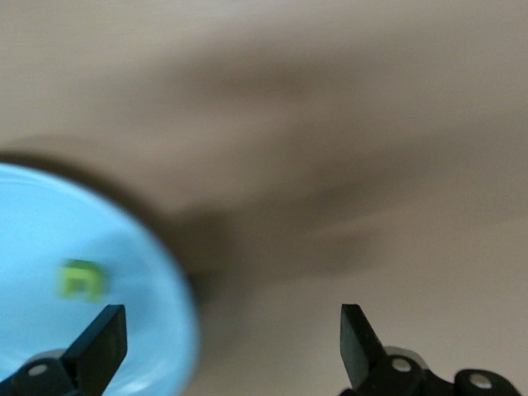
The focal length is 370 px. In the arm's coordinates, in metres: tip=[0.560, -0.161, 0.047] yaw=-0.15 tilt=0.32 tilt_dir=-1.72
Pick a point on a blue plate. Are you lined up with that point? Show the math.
Blue plate: at (49, 252)
Going straight down, the gripper lands at: (239, 245)
Offset right in the image ≈ -0.108 m
Offset up in the image ≈ 0.002 m
Image right, in the arm's axes = (cos(yaw), sin(yaw)) = (cos(-0.15), sin(-0.15)) = (0.989, -0.149)
Image up, in the arm's axes = (-sin(yaw), cos(yaw)) = (0.149, 0.989)
Move = offset right · image right + offset up · image up = -0.108 · (0.989, -0.149) + 0.002 · (0.149, 0.989) = (-0.107, 0.018) m
New position = tip + move = (0.560, -0.161) + (-0.107, 0.018) = (0.453, -0.143) m
Distance to move = √((-0.107)² + 0.018²) = 0.109 m
Lined up (within 0.02 m)? 0.109 ≥ 0.02, so no
